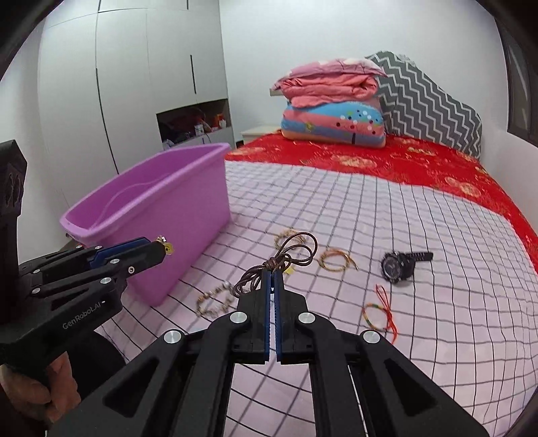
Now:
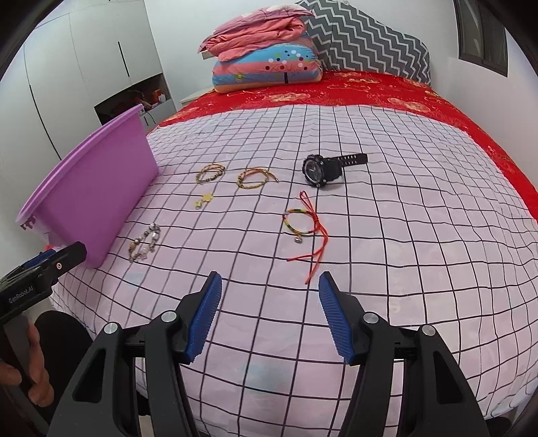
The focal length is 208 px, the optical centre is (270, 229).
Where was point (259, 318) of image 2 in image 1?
hidden
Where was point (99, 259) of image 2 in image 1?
[156, 297]
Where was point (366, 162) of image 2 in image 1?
[430, 259]
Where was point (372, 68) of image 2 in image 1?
[429, 137]
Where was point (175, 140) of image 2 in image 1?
[245, 184]
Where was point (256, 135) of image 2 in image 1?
[332, 206]
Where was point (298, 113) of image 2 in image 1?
[369, 187]
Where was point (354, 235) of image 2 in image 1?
[416, 334]
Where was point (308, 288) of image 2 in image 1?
hidden
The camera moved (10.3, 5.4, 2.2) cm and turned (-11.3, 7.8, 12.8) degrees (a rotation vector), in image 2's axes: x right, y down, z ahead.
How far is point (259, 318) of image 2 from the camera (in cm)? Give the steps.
Same point in image 1: hidden, so can't triangulate
Depth ~ 20.8 cm
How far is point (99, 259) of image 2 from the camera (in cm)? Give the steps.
Same point in image 1: (156, 297)
Lens distortion: too large to triangulate
Depth ~ 28.1 cm
